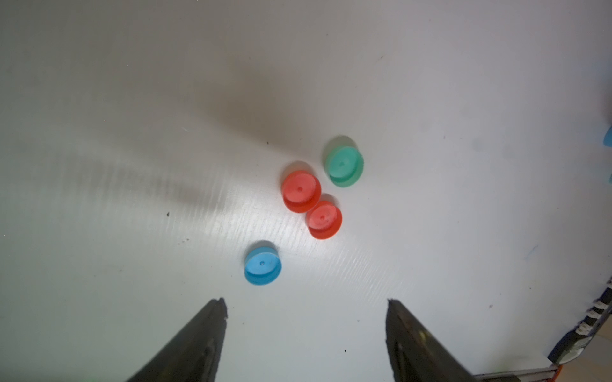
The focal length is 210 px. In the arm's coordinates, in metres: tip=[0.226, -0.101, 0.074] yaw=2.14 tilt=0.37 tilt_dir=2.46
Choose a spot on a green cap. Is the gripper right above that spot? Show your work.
Green cap: pixel (344, 165)
Where the gripper would land: (273, 235)
Error right in the image ≈ 0.050 m
Error up in the image ≈ 0.044 m
Image right, in the arm's axes = (cos(yaw), sin(yaw)) = (cos(2.14), sin(2.14)) = (-0.539, 0.842)
Image up, in the arm's axes = (-sin(yaw), cos(yaw)) = (-0.842, -0.539)
Move = error right * image right + error up * image up = 0.050 * (-0.539, 0.842) + 0.044 * (-0.842, -0.539) = (-0.064, 0.018) m
Goal = tip + move = (0.226, -0.101) + (-0.064, 0.018) = (0.162, -0.083) m
Length of the move = sqrt((-0.064)^2 + 0.018^2) = 0.066 m
Lined up (within 0.02 m)? 0.066 >= 0.02, so no
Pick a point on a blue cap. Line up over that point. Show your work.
Blue cap: pixel (262, 266)
Where the gripper would land: (273, 235)
Error right in the image ≈ -0.010 m
Error up in the image ≈ -0.022 m
Image right, in the arm's axes = (cos(yaw), sin(yaw)) = (cos(2.14), sin(2.14)) = (-0.539, 0.842)
Image up, in the arm's axes = (-sin(yaw), cos(yaw)) = (-0.842, -0.539)
Move = error right * image right + error up * image up = -0.010 * (-0.539, 0.842) + (-0.022) * (-0.842, -0.539) = (0.024, 0.003) m
Goal = tip + move = (0.226, -0.101) + (0.024, 0.003) = (0.250, -0.098) m
Length of the move = sqrt(0.024^2 + 0.003^2) = 0.024 m
Already lined up (within 0.02 m)? 0.024 >= 0.02, so no
